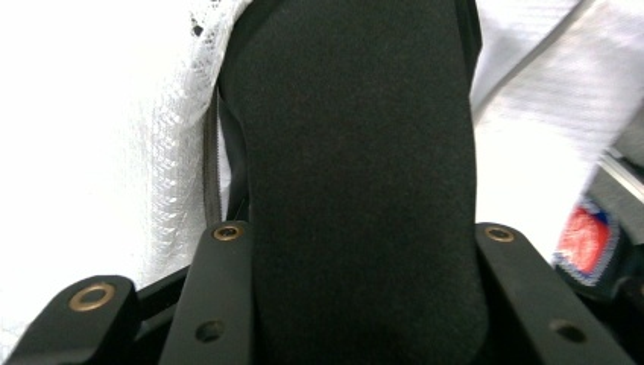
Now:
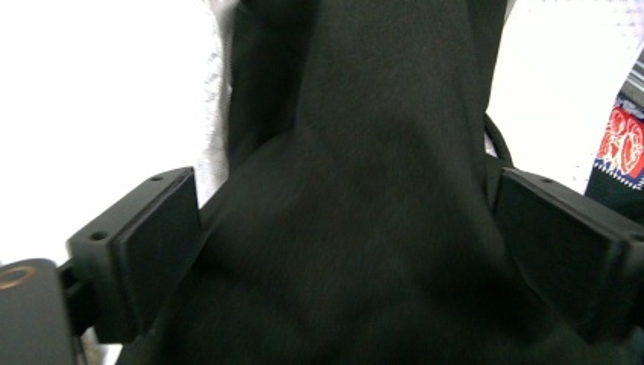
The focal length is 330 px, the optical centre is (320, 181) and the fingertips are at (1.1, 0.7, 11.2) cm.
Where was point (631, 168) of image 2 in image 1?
[586, 263]
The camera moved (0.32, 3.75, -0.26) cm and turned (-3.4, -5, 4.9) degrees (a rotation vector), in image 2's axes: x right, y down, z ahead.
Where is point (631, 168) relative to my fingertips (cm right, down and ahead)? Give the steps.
Match in image 1: (586, 263)
Lens distortion: small
Corrected for the turn = (586, 263) rotated by (3.4, 5, -4.9) degrees = (640, 222)
Shift in y = 222 − 168 = 54 px
Pixels from centre = 222 − 181 = 41 px
Depth = (focal length × move down − pixels from centre × move ahead) ÷ shift = (330 × 3.75 − 41 × (-0.26)) ÷ 54 = (1237.5 − (-10.66)) ÷ 54 = 1248.16 ÷ 54 = 23.1 cm
Right of the camera ≈ 22.0 cm
Down from the camera ≈ -1.0 cm
From the fingertips = (right, down, depth) − fingertips = (22.0, -1.0, 23.1) − (1.1, 0.7, 11.2) = (20.9, -1.7, 11.9) cm
Between the fingers? no
